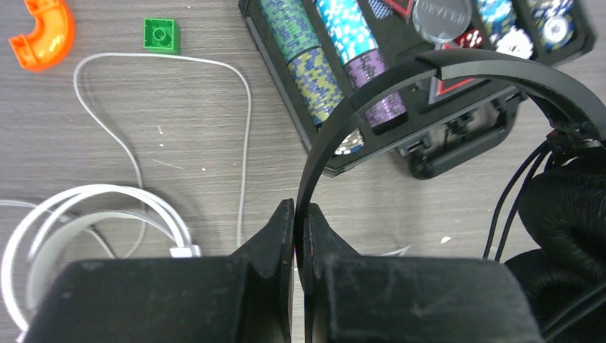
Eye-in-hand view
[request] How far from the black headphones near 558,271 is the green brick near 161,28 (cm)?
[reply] 38.6cm
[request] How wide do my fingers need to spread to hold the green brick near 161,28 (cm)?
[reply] 3.7cm
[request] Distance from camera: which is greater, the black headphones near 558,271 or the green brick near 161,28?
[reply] The green brick
